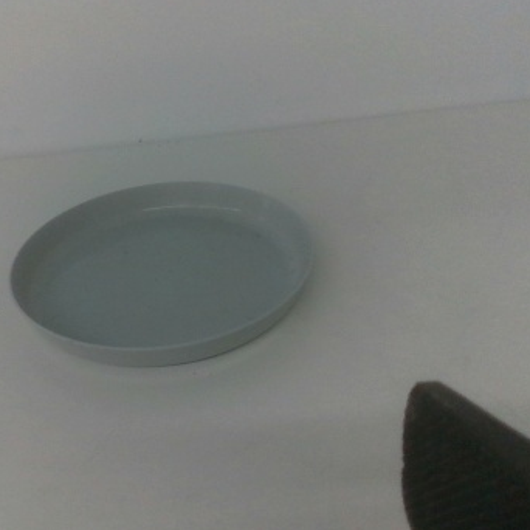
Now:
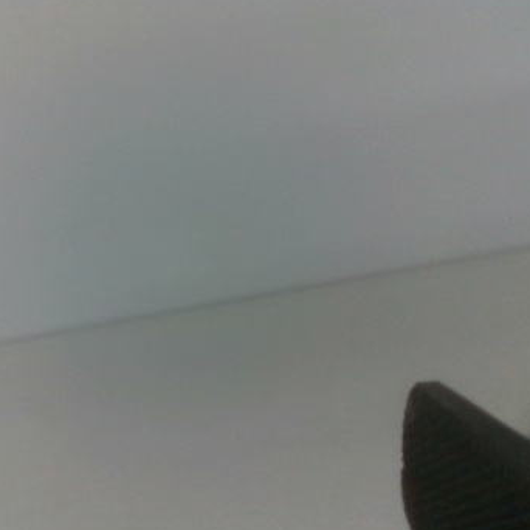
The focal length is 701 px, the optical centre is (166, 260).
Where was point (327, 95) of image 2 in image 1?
out of view
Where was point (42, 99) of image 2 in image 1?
out of view
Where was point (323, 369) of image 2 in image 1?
[359, 175]
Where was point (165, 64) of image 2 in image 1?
out of view
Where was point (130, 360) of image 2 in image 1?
[143, 169]
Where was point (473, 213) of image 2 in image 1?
out of view
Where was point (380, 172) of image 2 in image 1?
out of view
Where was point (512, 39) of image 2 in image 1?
out of view
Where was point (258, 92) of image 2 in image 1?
out of view
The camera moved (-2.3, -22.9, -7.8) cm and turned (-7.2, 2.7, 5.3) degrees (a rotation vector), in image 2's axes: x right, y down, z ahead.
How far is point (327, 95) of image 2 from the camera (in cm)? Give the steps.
Same point in image 1: out of view, so can't triangulate
Depth by eye ≈ 55.0 cm
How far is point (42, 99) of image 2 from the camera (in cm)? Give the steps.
Same point in image 1: out of view, so can't triangulate
Depth by eye ≈ 52.4 cm
